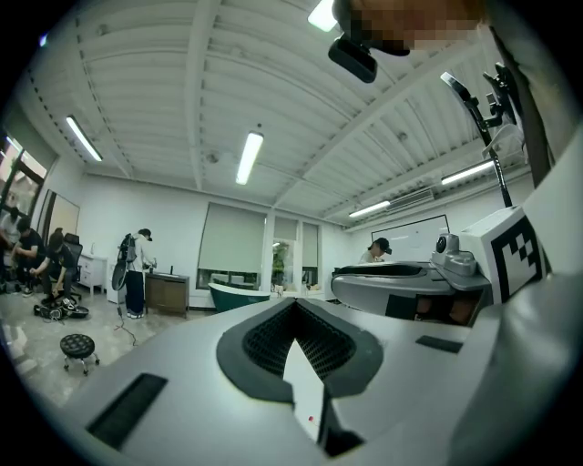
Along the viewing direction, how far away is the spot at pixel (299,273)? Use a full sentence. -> The image puts the spot at pixel (299,273) at a depth of 387 cm.
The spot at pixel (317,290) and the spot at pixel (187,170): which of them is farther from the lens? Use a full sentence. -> Ranking the spot at pixel (317,290) and the spot at pixel (187,170) by depth, the farther comes out as the spot at pixel (317,290).
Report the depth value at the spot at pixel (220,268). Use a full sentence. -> The distance from the camera to the spot at pixel (220,268) is 296 cm.
